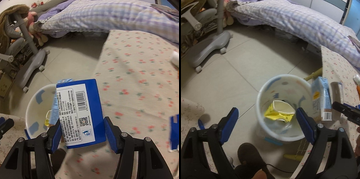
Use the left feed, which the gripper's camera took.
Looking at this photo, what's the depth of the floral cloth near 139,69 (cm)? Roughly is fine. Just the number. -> 16
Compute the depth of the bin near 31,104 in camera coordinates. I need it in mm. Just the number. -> 231
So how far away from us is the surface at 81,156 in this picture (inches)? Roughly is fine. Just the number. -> 5
